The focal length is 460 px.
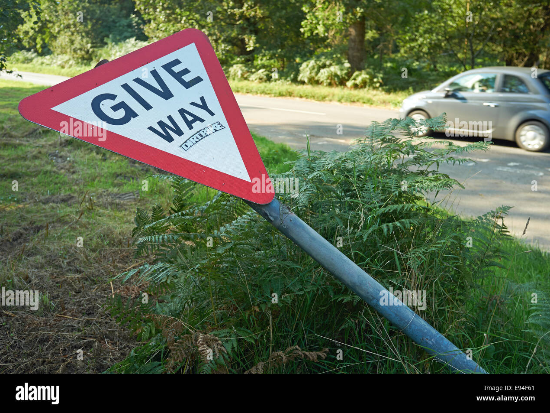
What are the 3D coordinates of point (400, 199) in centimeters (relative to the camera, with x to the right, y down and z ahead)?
(77, -4, 282)

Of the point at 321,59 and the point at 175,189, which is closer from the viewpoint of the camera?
the point at 175,189

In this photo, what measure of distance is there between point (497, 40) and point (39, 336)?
21.1 m

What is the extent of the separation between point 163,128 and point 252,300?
1145mm

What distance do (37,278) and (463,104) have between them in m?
9.96

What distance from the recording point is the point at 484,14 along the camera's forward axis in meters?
18.8

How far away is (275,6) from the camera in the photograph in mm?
25234

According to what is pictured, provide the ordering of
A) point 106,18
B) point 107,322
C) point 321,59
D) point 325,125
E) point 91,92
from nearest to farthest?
1. point 91,92
2. point 107,322
3. point 325,125
4. point 321,59
5. point 106,18

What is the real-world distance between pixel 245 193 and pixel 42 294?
243cm

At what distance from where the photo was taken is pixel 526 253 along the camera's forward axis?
4.19 metres

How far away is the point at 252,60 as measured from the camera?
25.5 m

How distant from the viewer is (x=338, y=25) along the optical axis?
65.9 feet

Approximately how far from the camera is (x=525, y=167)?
8529 mm

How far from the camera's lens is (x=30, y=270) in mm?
3563

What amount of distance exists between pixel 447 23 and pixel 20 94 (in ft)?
56.2

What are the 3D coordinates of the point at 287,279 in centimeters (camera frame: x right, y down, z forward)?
(6, 38, 238)

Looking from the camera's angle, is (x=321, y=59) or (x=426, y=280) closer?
(x=426, y=280)

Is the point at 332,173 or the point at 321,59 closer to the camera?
the point at 332,173

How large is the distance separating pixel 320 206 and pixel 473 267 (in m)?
0.97

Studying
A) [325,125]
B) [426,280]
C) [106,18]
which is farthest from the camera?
[106,18]

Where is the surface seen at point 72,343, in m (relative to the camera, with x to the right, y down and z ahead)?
(-1.21, 0.81, 2.74)

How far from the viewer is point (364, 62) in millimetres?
20873

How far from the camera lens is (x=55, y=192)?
566cm
